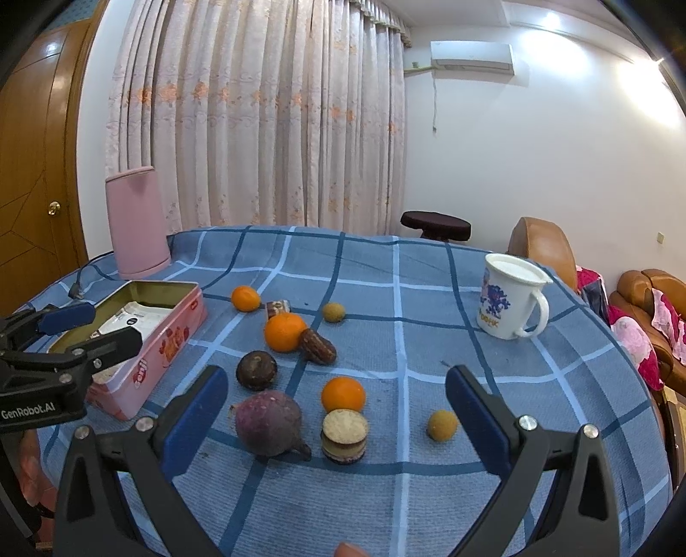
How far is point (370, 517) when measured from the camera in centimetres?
12.5

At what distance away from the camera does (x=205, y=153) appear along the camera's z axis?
99.0 cm

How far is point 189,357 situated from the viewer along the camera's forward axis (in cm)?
25.7

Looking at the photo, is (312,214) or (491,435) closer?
(491,435)

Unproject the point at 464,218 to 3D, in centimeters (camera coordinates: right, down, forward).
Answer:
(125.7, -72.9, 226.5)

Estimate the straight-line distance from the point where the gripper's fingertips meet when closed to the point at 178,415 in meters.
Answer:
0.080

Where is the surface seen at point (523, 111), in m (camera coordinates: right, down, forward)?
(1.680, -1.628, 1.443)

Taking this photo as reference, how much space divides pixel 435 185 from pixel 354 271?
7.657 ft

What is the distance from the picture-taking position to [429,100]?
196.1 centimetres

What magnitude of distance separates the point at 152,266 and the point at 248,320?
12.36 inches

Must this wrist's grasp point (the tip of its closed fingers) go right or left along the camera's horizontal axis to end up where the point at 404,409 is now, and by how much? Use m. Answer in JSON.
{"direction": "right", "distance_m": 0.060}

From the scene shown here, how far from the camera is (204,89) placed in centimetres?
82.8

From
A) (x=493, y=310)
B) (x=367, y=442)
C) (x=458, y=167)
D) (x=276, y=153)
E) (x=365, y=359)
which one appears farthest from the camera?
(x=458, y=167)

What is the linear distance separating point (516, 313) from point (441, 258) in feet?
0.641

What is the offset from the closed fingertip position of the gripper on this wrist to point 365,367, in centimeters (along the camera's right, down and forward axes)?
(3.1, 4.0, 13.4)

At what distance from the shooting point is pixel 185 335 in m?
0.278

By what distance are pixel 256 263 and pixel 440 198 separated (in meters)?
2.380

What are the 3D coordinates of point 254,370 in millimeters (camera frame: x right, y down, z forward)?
(-73, 70, 224)

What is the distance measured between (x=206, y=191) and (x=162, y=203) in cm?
22.0

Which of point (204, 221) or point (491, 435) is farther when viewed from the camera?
point (204, 221)

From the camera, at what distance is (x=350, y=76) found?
147.8 centimetres

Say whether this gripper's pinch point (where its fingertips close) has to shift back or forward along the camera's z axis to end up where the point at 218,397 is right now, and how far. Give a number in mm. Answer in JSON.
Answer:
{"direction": "back", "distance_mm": 33}

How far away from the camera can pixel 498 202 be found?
1.989 metres

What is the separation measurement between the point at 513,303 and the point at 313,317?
0.265 meters

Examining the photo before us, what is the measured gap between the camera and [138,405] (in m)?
0.182

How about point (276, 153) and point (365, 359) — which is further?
point (276, 153)

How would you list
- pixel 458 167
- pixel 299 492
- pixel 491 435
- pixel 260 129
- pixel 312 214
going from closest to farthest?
pixel 491 435 < pixel 299 492 < pixel 260 129 < pixel 312 214 < pixel 458 167
